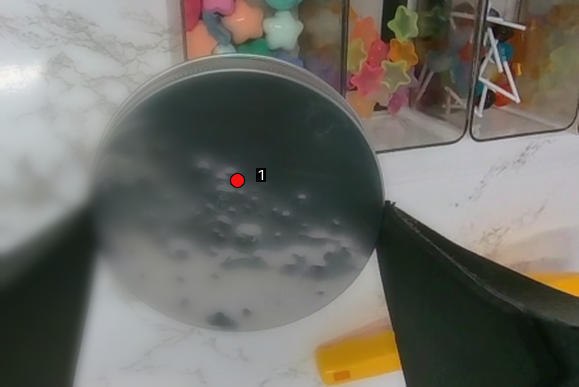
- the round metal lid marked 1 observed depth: 0.13 meters
